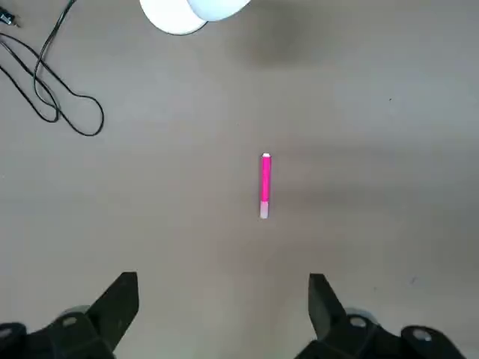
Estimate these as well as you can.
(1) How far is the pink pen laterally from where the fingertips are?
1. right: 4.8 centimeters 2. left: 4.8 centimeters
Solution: 1. right: 4.8 centimeters
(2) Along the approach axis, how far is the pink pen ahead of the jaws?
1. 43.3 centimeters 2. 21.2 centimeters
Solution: 1. 43.3 centimeters
